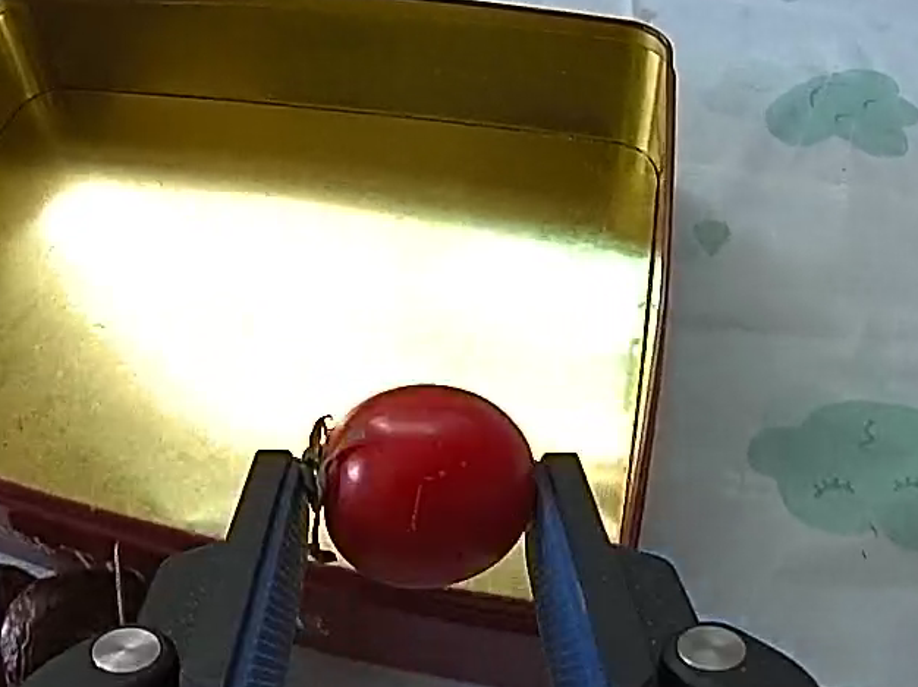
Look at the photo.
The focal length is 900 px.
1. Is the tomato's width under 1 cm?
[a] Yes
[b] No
[b]
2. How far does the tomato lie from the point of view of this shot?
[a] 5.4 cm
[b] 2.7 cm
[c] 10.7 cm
[c]
